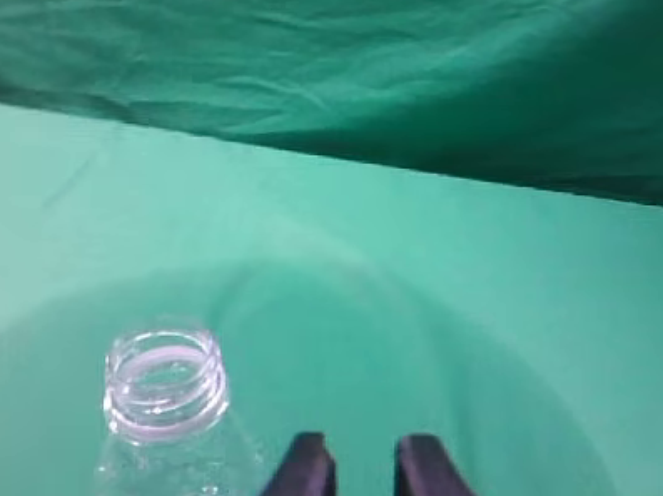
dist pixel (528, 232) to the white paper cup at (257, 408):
can't see any white paper cup
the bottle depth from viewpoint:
8 inches
